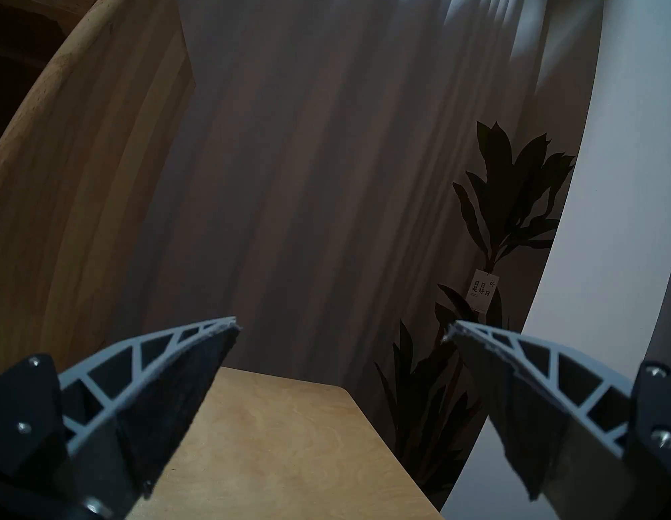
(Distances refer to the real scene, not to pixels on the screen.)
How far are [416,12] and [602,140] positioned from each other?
0.98 meters

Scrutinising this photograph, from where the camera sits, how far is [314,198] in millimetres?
1101

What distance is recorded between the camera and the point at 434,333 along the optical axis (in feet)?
4.33

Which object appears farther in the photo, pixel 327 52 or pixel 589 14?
pixel 589 14

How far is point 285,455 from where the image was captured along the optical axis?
0.37 metres

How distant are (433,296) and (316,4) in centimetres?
118.0

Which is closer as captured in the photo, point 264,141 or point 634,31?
point 634,31

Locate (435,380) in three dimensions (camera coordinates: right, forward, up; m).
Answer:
(0.343, 1.111, -0.418)

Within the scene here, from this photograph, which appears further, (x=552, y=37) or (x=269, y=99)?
(x=552, y=37)

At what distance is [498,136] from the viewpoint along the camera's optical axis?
3.357 feet

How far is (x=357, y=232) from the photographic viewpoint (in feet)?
3.86

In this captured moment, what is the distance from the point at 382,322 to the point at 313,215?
496 mm

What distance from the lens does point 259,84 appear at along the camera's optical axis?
0.98 metres

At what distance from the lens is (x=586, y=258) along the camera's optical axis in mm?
504

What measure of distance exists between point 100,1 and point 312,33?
1070mm

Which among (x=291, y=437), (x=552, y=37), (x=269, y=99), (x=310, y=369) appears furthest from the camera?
(x=552, y=37)

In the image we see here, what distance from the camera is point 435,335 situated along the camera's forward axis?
1319 mm

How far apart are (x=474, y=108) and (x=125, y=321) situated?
1.53 meters

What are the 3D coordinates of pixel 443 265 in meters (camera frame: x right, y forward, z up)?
(0.441, 1.319, -0.025)

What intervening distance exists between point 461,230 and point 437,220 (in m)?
0.12

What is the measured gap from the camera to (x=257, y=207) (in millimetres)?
1045

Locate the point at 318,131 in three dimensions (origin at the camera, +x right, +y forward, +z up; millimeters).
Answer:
(-59, 1055, 427)

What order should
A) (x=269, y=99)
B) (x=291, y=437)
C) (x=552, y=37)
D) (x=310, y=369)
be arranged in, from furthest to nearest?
(x=552, y=37) > (x=310, y=369) > (x=269, y=99) > (x=291, y=437)
